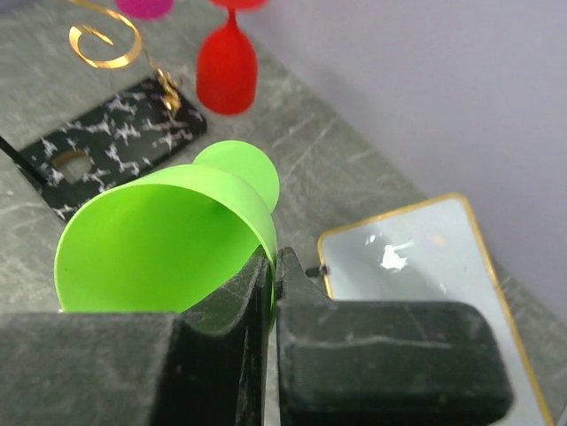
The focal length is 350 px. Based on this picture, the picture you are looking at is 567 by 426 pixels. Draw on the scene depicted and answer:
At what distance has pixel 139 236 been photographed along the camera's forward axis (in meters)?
0.17

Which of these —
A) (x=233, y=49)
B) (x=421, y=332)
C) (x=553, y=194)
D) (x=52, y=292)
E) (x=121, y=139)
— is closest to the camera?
(x=421, y=332)

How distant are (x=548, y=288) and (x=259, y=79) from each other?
597 mm

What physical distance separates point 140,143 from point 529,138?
1.755 ft

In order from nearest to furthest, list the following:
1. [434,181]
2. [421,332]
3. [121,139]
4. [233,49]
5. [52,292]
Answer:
[421,332] → [233,49] → [52,292] → [121,139] → [434,181]

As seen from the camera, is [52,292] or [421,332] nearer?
[421,332]

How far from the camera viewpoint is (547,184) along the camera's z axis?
0.43 metres

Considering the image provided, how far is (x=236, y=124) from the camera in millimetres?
602

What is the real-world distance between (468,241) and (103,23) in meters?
0.72

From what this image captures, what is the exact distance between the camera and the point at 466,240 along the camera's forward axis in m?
0.43

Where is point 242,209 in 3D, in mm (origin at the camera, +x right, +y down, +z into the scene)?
(-17, 0, 127)

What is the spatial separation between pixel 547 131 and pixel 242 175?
0.35 meters

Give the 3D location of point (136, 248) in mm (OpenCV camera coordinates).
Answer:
(-72, 18, 164)

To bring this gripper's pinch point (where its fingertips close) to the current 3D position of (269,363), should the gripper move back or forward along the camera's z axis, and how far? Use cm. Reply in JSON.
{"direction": "back", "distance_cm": 6.9}

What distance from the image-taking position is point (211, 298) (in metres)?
0.09

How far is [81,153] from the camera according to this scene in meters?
0.52

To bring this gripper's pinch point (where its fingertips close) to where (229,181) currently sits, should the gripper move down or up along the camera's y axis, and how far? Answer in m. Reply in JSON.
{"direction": "up", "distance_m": 0.029}

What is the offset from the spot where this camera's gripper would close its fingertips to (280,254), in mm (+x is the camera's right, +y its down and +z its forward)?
(-1, 0, -18)

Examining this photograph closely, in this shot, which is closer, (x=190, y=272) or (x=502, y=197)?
(x=190, y=272)

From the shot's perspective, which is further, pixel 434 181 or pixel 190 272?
pixel 434 181

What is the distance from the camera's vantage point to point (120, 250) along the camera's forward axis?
155 millimetres

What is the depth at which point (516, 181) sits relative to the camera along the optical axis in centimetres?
46.0

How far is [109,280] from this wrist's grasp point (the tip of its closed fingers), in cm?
7.6

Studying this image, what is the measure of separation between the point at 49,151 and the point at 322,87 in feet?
1.49

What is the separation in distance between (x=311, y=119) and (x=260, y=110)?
93 millimetres

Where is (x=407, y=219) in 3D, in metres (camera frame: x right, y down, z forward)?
(0.159, 0.012, 0.469)

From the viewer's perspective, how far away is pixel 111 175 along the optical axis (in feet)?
1.69
